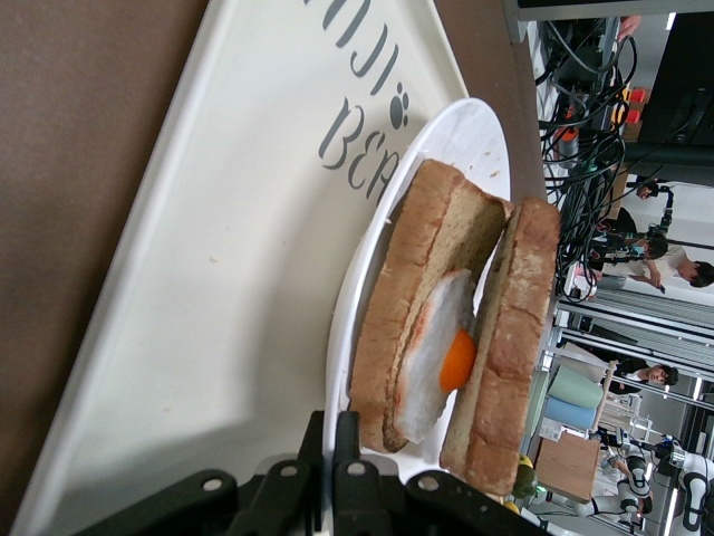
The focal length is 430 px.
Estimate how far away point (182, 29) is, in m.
0.10
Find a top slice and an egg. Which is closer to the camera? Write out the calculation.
Top slice: at (514, 335), depth ≈ 17.8 cm
Egg: at (446, 357), depth ≈ 20.8 cm
Compare the depths: 17.8 < 20.8
Closer to the camera: top slice
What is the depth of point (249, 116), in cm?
12.5
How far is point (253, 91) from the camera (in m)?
0.12
